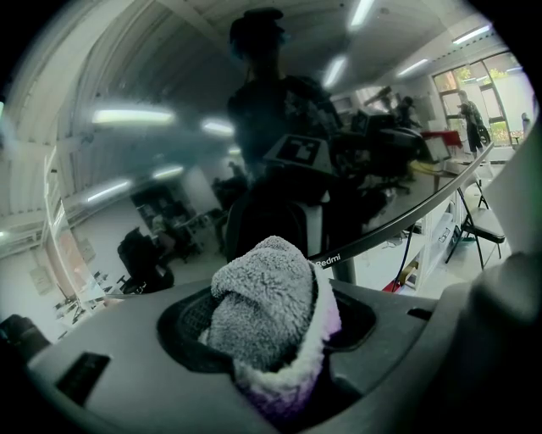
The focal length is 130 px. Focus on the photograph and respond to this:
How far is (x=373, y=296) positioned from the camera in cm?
5.9

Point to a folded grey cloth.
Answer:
[267,313]

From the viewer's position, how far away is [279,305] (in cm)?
6.1
